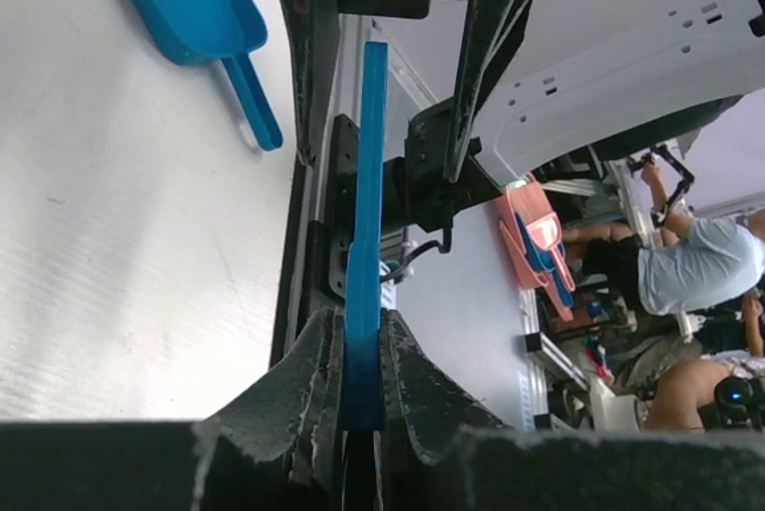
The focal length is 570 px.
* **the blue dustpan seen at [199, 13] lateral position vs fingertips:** left 13.3 cm
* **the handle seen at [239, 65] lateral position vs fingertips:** left 10.3 cm
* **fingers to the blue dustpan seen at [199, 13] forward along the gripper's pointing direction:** 31.8 cm
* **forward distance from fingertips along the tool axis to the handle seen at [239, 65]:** 28.8 cm
